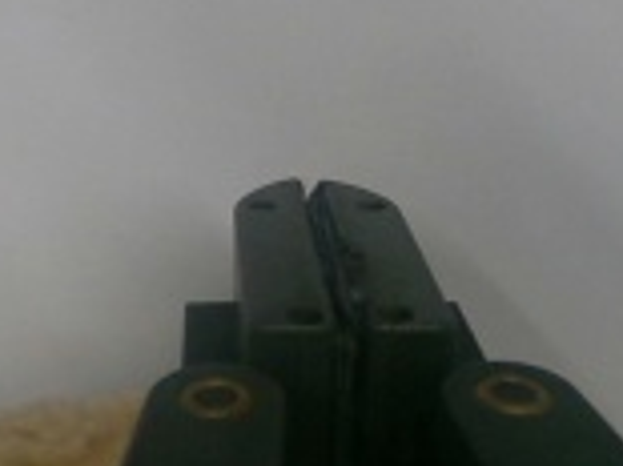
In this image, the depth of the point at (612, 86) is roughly 0.14 meters.
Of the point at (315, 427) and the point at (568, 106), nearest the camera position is the point at (315, 427).
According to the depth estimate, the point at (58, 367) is 0.12 meters from the camera.
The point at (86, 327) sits 0.12 meters from the camera.
